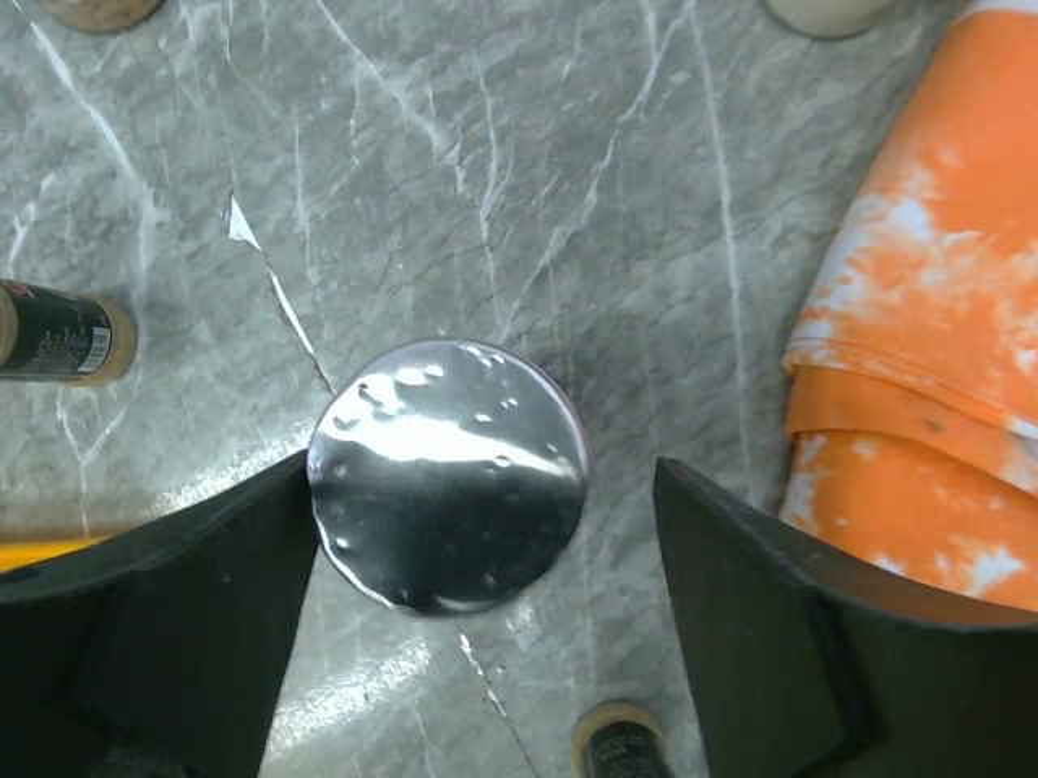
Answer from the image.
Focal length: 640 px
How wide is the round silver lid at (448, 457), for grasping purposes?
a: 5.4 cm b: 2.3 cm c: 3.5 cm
a
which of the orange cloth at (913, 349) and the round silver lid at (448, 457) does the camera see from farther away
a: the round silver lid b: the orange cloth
b
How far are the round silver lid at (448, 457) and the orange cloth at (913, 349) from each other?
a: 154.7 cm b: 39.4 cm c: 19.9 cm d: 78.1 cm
c
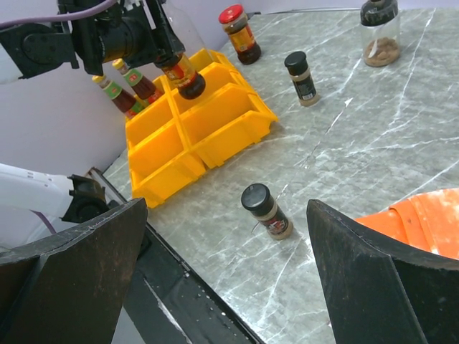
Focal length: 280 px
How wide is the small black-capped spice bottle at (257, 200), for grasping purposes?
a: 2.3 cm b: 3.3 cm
b
